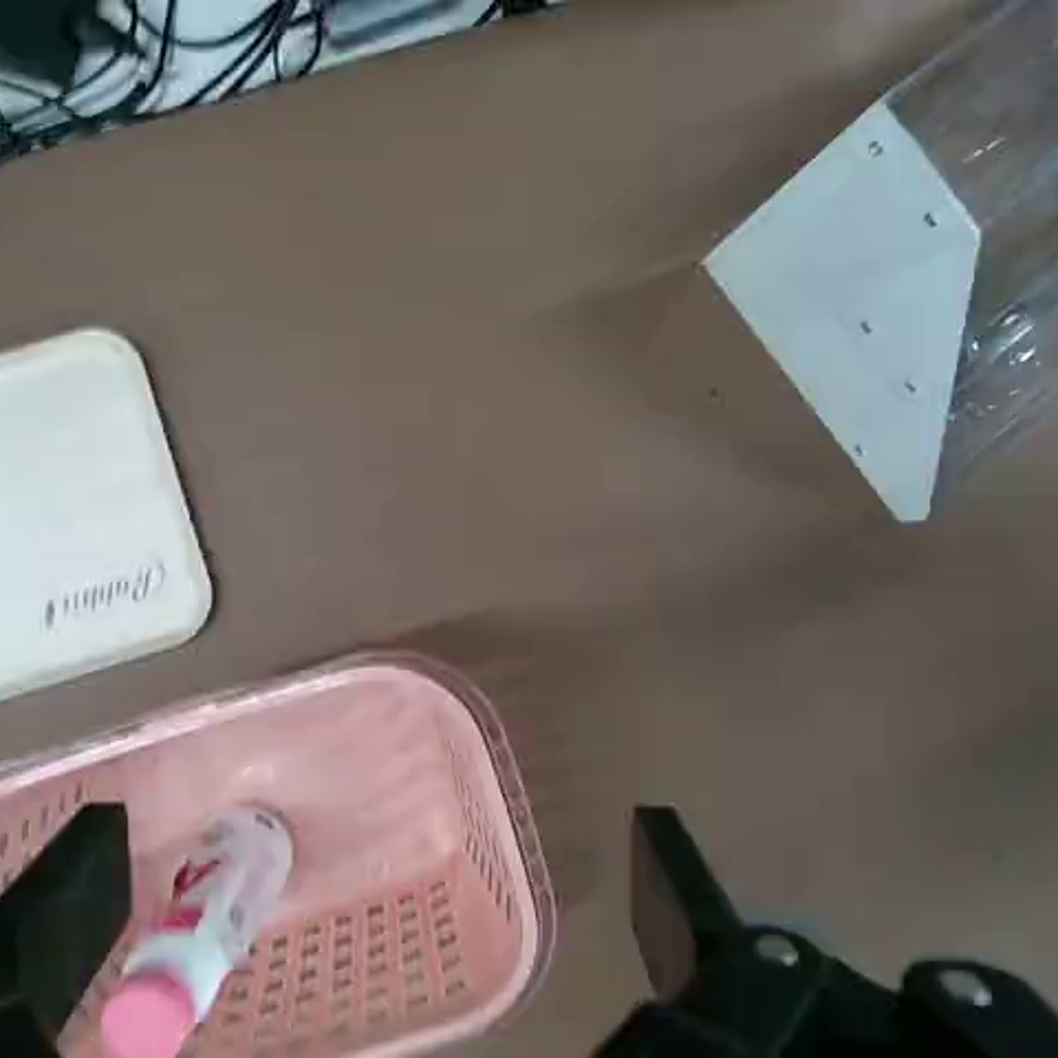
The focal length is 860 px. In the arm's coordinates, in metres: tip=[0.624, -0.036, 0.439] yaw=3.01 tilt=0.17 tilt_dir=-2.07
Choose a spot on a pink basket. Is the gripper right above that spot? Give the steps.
Pink basket: at (411, 935)
Going straight down, the gripper lands at: (390, 662)
Gap right in the image ≈ 0.011 m
Gap up in the image ≈ -0.176 m
Image right, in the arm's axes = (cos(yaw), sin(yaw)) = (cos(3.01), sin(3.01)) = (-0.991, 0.131)
Image up, in the arm's axes = (-sin(yaw), cos(yaw)) = (-0.131, -0.991)
Move = gap right × image right + gap up × image up = 0.011 × (-0.991, 0.131) + (-0.176) × (-0.131, -0.991) = (0.012, 0.176) m
New position = tip + move = (0.624, -0.036) + (0.012, 0.176) = (0.636, 0.140) m
Length of the move = √(0.012² + 0.176²) = 0.176 m
Lined up (within 0.02 m)? 0.176 ≥ 0.02, so no
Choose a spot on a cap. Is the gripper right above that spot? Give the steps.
Cap: at (150, 1015)
Going straight down, the gripper lands at: (390, 662)
Gap right in the image ≈ -0.105 m
Gap up in the image ≈ -0.147 m
Image right, in the arm's axes = (cos(yaw), sin(yaw)) = (cos(3.01), sin(3.01)) = (-0.991, 0.131)
Image up, in the arm's axes = (-sin(yaw), cos(yaw)) = (-0.131, -0.991)
Move = gap right × image right + gap up × image up = -0.105 × (-0.991, 0.131) + (-0.147) × (-0.131, -0.991) = (0.123, 0.132) m
New position = tip + move = (0.624, -0.036) + (0.123, 0.132) = (0.747, 0.096) m
Length of the move = √(0.123² + 0.132²) = 0.180 m
Lined up (within 0.02 m)? 0.180 ≥ 0.02, so no
